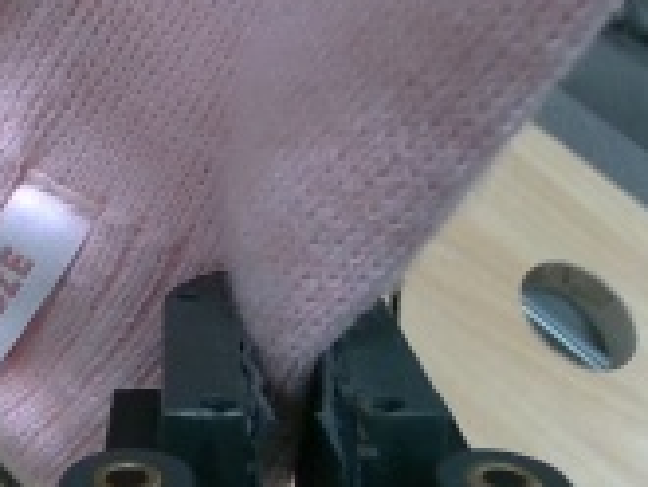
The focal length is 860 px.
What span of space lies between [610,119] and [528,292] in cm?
127.1

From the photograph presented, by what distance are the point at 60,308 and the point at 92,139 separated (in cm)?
2.5

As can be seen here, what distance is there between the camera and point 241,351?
8.8cm

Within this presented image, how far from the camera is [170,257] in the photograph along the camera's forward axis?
0.365 feet

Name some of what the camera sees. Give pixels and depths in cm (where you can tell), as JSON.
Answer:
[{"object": "pink knit hat", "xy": [210, 37]}, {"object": "white label", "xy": [5, 296], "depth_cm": 12.1}]

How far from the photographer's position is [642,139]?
5.012 ft

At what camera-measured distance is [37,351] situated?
0.124 m

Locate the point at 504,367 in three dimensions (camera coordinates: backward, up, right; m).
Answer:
(-0.316, -0.045, 0.063)

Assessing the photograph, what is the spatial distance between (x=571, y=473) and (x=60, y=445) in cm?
21.4

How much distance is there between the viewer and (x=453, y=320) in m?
0.320

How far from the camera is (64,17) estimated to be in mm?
109

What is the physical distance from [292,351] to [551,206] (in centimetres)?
30.9

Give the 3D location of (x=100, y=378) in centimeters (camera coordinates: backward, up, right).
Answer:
(-12.2, -2.0, -3.3)

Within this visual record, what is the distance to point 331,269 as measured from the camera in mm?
86

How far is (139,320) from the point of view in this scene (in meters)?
0.116
